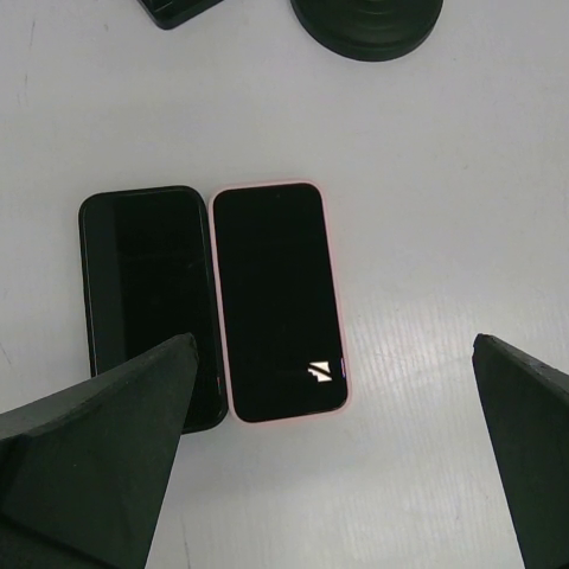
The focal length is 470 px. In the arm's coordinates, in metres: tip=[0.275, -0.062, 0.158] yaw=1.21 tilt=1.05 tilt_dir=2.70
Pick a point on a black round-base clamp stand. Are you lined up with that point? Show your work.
Black round-base clamp stand: at (366, 30)
Going straight down, the gripper lands at: (305, 356)
Offset right in the picture ≈ 0.039 m
Offset up in the picture ≈ 0.223 m
Picture right, in the arm's axes = (cos(yaw), sin(yaw)) = (cos(1.21), sin(1.21)) = (0.353, 0.936)
Picture up, in the arm's axes = (-sin(yaw), cos(yaw)) = (-0.936, 0.353)
Move = offset right · picture right + offset up · picture up = 0.039 · (0.353, 0.936) + 0.223 · (-0.936, 0.353) = (-0.195, 0.115) m
Goal = tip + move = (0.275, -0.062) + (-0.195, 0.115) = (0.080, 0.053) m
Distance to move = √((-0.195)² + 0.115²) = 0.226 m
Lined up (within 0.02 m)? 0.226 ≥ 0.02, so no
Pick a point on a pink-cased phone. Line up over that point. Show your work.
Pink-cased phone: at (272, 186)
Going straight down, the gripper lands at: (305, 356)
Offset right in the picture ≈ -0.024 m
Offset up in the picture ≈ 0.108 m
Picture right, in the arm's axes = (cos(yaw), sin(yaw)) = (cos(1.21), sin(1.21)) = (0.353, 0.936)
Picture up, in the arm's axes = (-sin(yaw), cos(yaw)) = (-0.936, 0.353)
Move = offset right · picture right + offset up · picture up = -0.024 · (0.353, 0.936) + 0.108 · (-0.936, 0.353) = (-0.110, 0.016) m
Goal = tip + move = (0.275, -0.062) + (-0.110, 0.016) = (0.165, -0.046) m
Distance to move = √((-0.110)² + 0.016²) = 0.111 m
Lined up already (within 0.02 m)? 0.111 ≥ 0.02, so no
